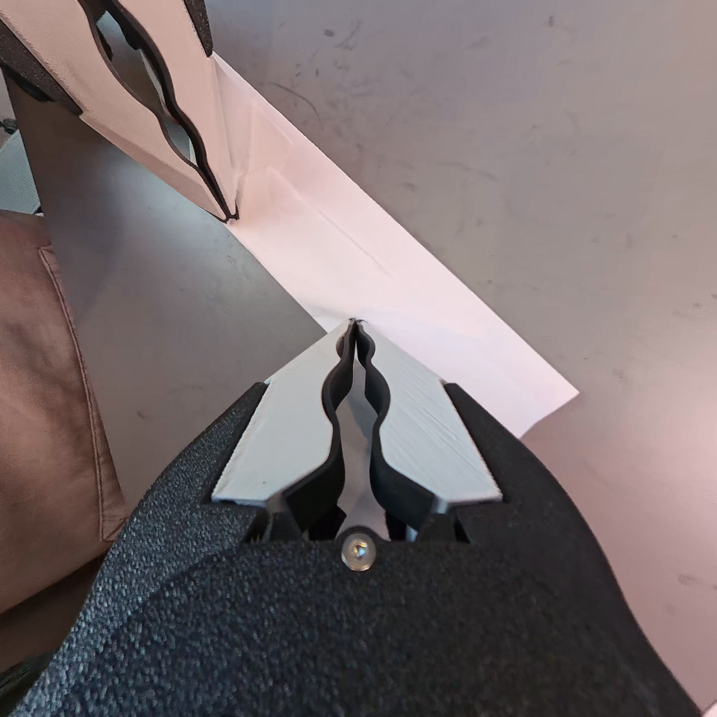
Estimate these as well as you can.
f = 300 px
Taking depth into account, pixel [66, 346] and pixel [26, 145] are 6 inches apart.
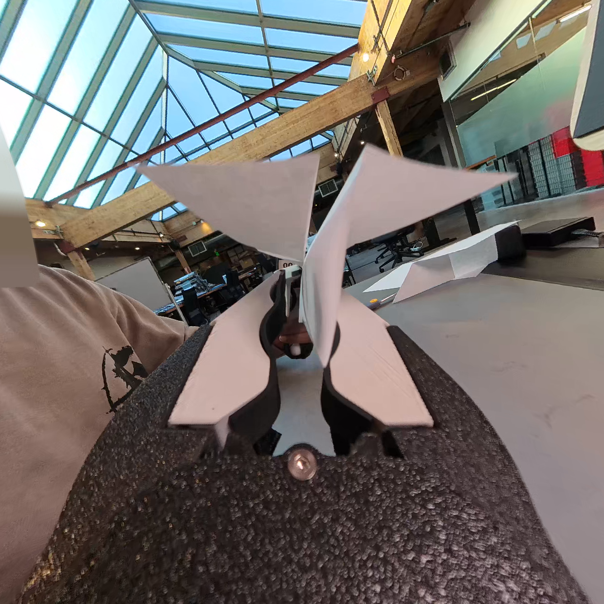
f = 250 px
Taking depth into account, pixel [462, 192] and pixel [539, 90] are 219 inches apart.
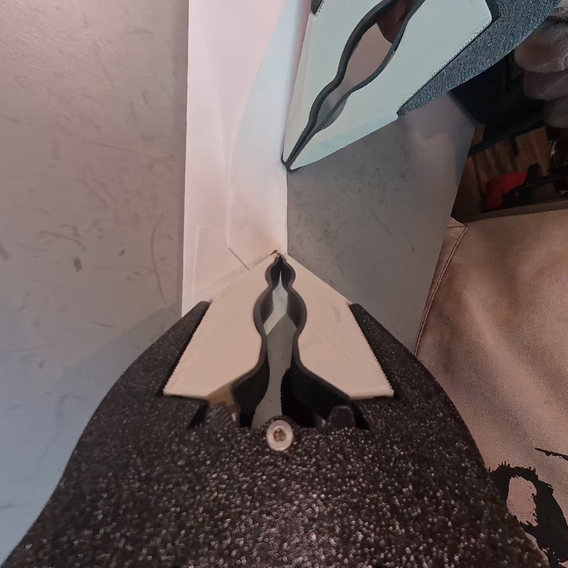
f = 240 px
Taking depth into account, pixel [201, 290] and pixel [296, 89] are 5 inches apart.
